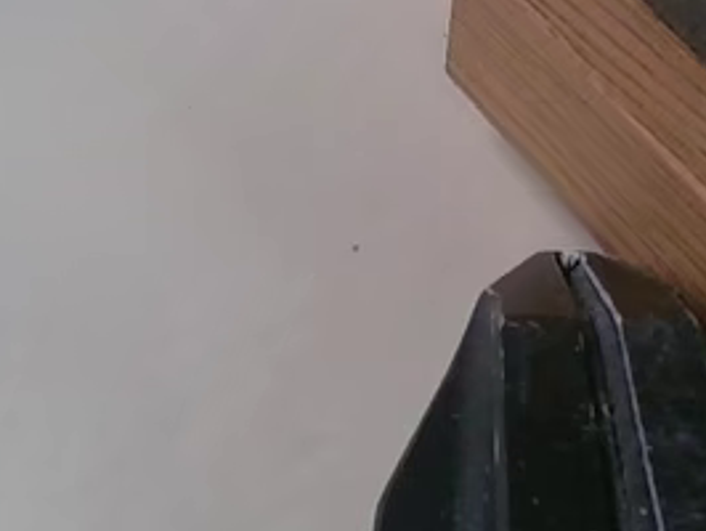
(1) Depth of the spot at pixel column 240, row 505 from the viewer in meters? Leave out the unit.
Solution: 0.098
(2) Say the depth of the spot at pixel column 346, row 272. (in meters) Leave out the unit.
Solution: 0.108
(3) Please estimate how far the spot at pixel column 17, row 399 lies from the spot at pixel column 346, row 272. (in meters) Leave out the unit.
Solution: 0.034
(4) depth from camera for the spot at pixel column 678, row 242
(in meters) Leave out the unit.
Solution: 0.089
